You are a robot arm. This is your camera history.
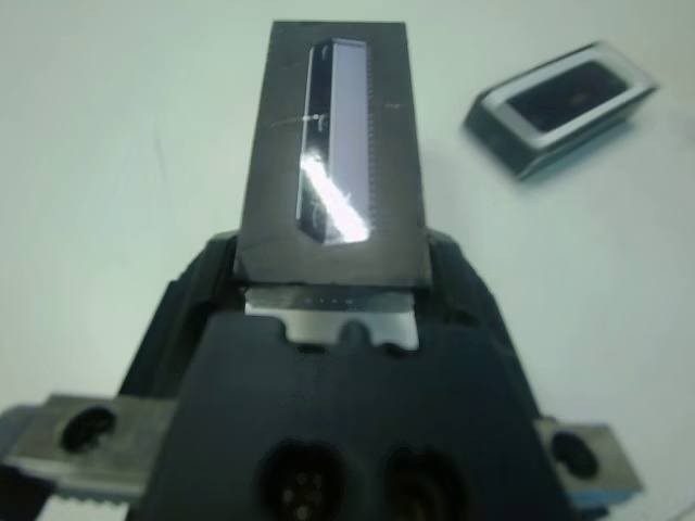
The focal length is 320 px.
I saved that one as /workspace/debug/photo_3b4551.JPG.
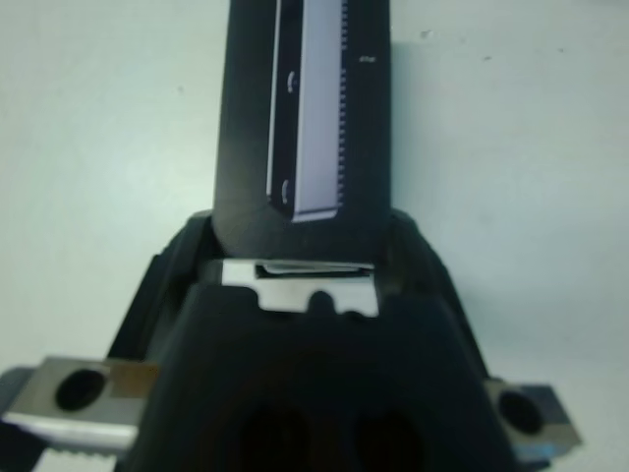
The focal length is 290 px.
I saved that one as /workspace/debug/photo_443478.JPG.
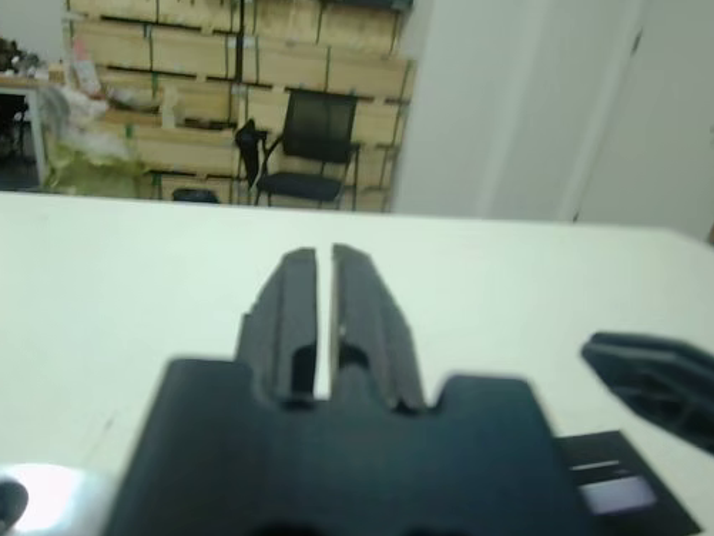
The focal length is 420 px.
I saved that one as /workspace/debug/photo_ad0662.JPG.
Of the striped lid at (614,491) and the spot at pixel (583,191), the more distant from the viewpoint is the spot at pixel (583,191).
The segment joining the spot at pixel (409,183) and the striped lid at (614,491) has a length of 98.4 inches.
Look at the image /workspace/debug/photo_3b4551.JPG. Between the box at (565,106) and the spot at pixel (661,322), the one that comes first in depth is the spot at pixel (661,322).
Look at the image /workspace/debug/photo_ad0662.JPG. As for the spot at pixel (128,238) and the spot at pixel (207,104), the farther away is the spot at pixel (207,104).
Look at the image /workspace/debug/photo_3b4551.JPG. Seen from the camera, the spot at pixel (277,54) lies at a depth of 4.5 inches.
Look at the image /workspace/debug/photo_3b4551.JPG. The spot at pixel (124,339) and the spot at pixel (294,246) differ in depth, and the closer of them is the spot at pixel (294,246).
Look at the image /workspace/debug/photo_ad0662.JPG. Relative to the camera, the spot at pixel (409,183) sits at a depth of 103.1 inches.
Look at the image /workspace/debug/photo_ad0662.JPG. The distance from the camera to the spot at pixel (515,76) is 95.7 inches.
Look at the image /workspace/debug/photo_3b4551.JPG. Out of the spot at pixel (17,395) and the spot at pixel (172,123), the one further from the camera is the spot at pixel (172,123).
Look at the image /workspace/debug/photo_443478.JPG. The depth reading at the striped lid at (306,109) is 3.8 inches.
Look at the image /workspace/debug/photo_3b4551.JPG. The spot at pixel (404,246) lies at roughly 3.4 inches from the camera.
